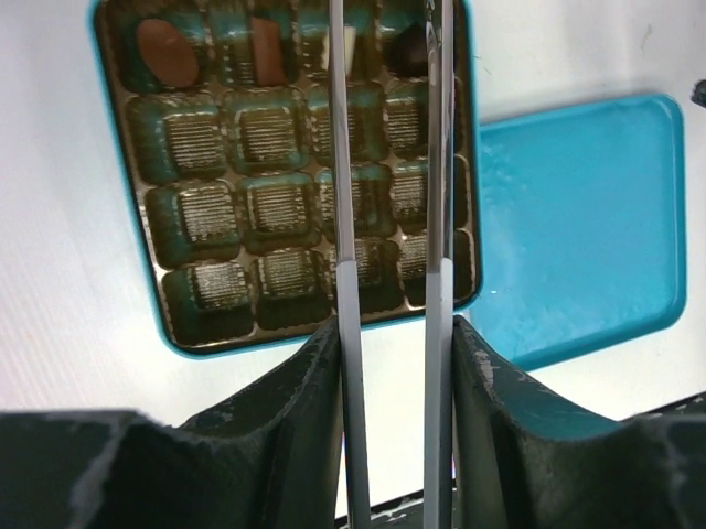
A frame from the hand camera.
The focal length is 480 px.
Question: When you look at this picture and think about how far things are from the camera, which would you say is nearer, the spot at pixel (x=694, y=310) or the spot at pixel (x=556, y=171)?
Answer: The spot at pixel (x=556, y=171).

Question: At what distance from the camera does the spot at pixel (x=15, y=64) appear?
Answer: 268 mm.

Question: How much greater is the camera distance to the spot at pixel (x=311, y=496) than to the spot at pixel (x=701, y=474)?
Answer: 52 mm.

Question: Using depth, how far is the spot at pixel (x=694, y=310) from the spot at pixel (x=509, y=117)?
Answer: 240 mm.

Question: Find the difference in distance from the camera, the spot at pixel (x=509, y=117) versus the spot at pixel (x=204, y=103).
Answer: 53 mm.

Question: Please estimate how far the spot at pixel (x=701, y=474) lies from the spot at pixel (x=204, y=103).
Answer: 273 mm.

